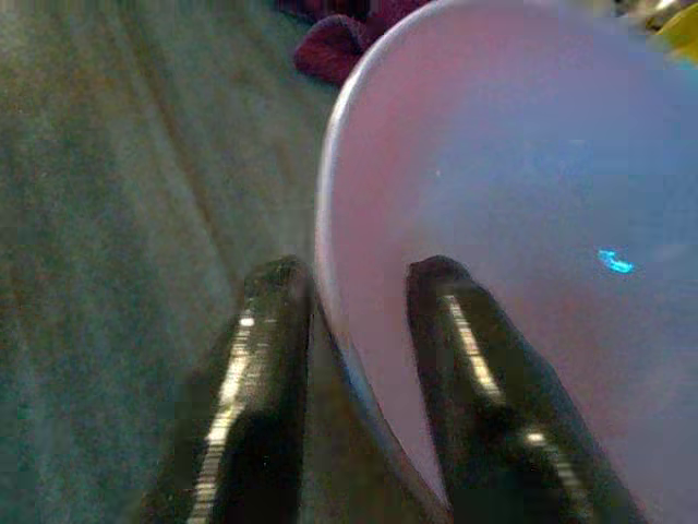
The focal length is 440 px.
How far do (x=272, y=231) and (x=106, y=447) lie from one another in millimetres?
71

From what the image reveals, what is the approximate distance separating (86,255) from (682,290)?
0.194 metres

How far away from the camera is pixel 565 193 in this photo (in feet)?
0.530

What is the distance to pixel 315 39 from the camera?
0.597 feet

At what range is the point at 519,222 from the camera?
15.8 cm

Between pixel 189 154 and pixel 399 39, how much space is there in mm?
76

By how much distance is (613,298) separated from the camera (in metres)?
0.158

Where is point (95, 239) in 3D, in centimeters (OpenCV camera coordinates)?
(-7.1, -0.4, 12.4)

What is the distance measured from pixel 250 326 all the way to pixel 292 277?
0.017 metres

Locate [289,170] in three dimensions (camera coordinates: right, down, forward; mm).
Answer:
(-20, -29, 152)

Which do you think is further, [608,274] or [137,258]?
[608,274]

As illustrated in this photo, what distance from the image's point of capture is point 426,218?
14.3cm

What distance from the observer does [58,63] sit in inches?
5.98

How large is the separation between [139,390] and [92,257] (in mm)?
40

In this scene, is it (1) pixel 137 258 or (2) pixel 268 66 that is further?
(2) pixel 268 66

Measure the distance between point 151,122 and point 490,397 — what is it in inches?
5.51

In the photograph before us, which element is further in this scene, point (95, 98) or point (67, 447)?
point (95, 98)

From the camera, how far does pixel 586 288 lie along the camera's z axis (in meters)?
0.158

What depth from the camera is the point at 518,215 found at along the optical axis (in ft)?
0.520

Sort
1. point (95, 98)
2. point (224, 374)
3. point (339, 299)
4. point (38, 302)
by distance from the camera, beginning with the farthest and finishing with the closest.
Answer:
1. point (95, 98)
2. point (38, 302)
3. point (339, 299)
4. point (224, 374)

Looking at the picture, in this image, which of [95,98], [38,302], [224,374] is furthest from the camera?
[95,98]

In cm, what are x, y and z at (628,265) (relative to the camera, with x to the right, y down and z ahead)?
(10.3, 0.4, 16.1)

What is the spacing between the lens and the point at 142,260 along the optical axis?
0.408 ft
